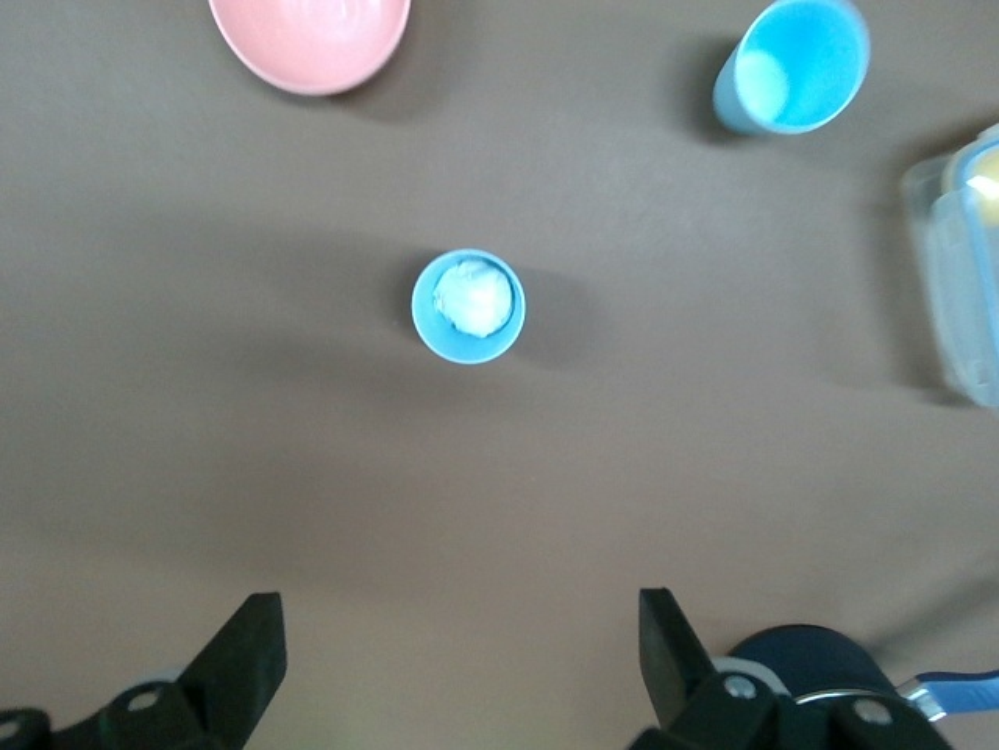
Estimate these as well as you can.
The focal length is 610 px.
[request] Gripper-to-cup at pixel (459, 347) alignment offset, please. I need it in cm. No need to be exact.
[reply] Approximately 2 centimetres left and 5 centimetres up.
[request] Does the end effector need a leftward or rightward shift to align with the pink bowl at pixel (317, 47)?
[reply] left
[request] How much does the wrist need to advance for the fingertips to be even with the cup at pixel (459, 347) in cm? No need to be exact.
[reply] That'd be 31 centimetres.
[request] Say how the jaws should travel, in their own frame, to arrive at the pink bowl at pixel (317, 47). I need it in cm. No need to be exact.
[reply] Go 12 centimetres left, 27 centimetres up and 30 centimetres forward.
